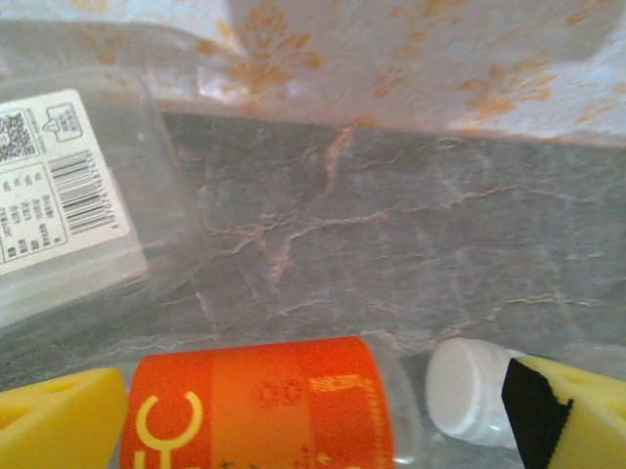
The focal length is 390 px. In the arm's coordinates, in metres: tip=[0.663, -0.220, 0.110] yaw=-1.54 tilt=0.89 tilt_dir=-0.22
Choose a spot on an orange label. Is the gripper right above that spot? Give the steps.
Orange label: pixel (264, 405)
Where the gripper would land: (290, 381)
Gap right in the image ≈ -0.008 m
Gap up in the image ≈ -0.007 m
Image right, in the arm's axes = (cos(yaw), sin(yaw)) = (cos(-1.54), sin(-1.54)) = (0.031, -1.000)
Image up, in the arm's axes = (-sin(yaw), cos(yaw)) = (1.000, 0.031)
Move = gap right · image right + gap up · image up = -0.008 · (0.031, -1.000) + (-0.007) · (1.000, 0.031) = (-0.007, 0.008) m
New position = tip + move = (0.663, -0.220) + (-0.007, 0.008) = (0.656, -0.212) m
Length of the move = √((-0.007)² + 0.008²) = 0.011 m
Lined up (within 0.02 m)? 0.011 < 0.02, so yes
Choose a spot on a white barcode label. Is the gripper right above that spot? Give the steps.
White barcode label: pixel (68, 186)
Where the gripper would land: (290, 381)
Gap right in the image ≈ -0.075 m
Gap up in the image ≈ 0.060 m
Image right, in the arm's axes = (cos(yaw), sin(yaw)) = (cos(-1.54), sin(-1.54)) = (0.031, -1.000)
Image up, in the arm's axes = (-sin(yaw), cos(yaw)) = (1.000, 0.031)
Move = gap right · image right + gap up · image up = -0.075 · (0.031, -1.000) + 0.060 · (1.000, 0.031) = (0.058, 0.077) m
New position = tip + move = (0.663, -0.220) + (0.058, 0.077) = (0.721, -0.143) m
Length of the move = √(0.058² + 0.077²) = 0.096 m
Lined up (within 0.02 m)? 0.096 ≥ 0.02, so no
